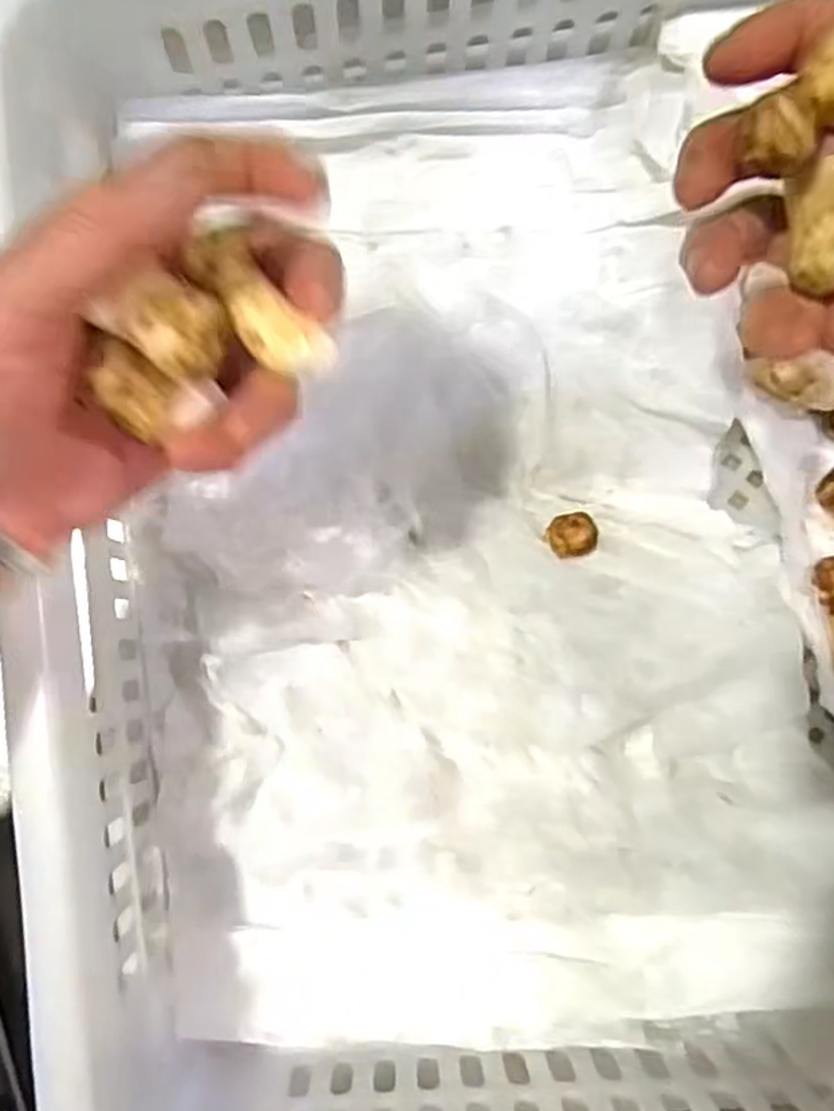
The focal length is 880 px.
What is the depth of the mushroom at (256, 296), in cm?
22.0
